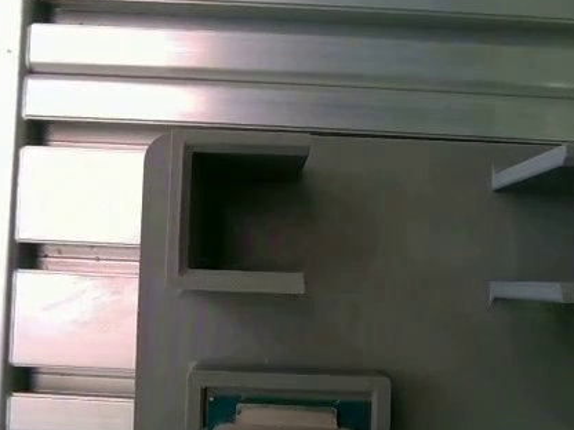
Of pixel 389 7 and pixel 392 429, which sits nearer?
pixel 392 429

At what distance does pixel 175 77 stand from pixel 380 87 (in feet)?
0.218

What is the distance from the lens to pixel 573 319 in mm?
172

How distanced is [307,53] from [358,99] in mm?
23

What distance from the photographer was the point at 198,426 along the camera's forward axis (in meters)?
0.148

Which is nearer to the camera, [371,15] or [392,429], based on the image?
[392,429]

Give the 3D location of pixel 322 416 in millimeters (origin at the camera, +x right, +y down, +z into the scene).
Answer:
(10, 57, 151)

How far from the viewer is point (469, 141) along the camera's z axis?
0.185m

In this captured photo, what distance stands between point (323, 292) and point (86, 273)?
2.97 inches

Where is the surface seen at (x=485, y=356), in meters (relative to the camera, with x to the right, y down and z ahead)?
(0.061, 0.044, 0.169)

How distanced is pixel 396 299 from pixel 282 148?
6.5cm

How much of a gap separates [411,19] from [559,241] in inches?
3.35

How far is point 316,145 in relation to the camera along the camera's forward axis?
17.3 centimetres

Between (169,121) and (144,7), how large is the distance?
0.039 metres

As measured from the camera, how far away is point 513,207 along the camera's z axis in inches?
6.87

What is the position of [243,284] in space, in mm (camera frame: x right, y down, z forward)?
(-10, 17, 129)

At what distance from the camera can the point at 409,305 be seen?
0.554 feet

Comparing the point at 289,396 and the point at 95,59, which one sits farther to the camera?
the point at 95,59

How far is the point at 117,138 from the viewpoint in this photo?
178 mm

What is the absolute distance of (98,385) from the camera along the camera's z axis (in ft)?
0.554

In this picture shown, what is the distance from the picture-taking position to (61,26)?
0.179 m
